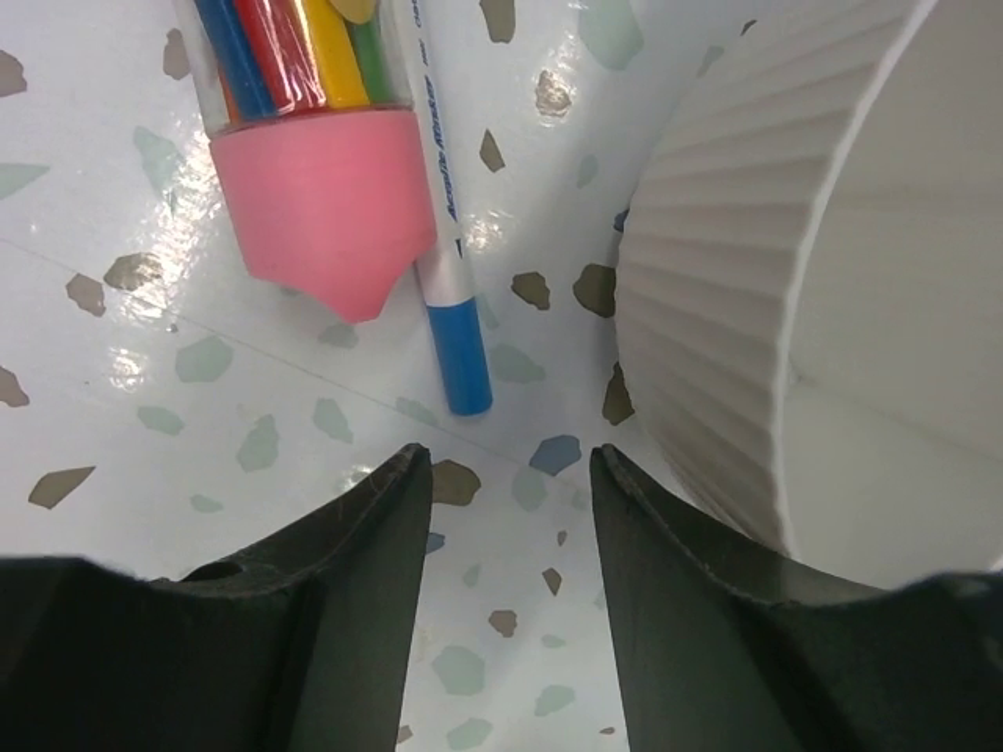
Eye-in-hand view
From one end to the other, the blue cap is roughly 3 cm.
